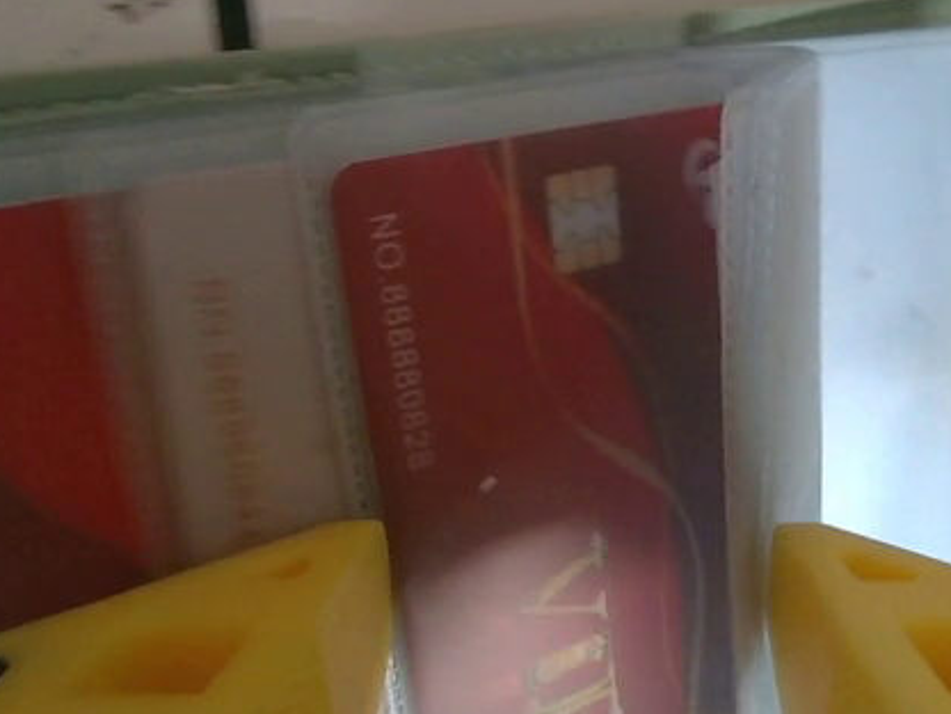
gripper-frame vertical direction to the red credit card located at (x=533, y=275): up
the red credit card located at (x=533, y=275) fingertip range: 3 centimeters
